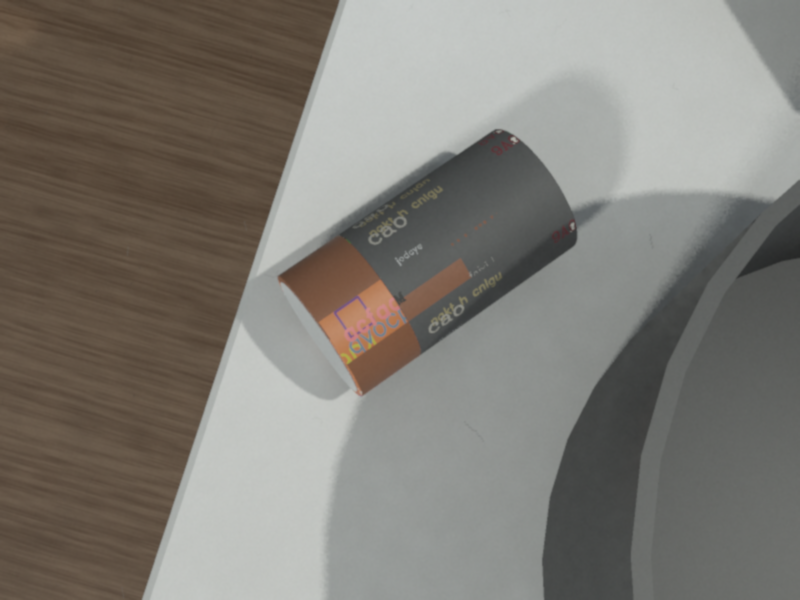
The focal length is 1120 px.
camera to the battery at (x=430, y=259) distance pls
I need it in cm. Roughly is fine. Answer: 24 centimetres
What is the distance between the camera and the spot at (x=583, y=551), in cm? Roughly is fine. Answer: 21 centimetres
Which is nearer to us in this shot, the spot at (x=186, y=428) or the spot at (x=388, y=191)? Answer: the spot at (x=388, y=191)
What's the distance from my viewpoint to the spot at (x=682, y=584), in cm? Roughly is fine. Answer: 25 centimetres
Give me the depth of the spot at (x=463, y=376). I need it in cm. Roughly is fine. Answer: 27 centimetres
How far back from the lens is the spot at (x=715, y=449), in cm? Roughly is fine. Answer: 26 centimetres
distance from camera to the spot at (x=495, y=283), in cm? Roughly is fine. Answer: 25 centimetres
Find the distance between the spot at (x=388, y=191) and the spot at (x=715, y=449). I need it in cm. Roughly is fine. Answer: 10 centimetres
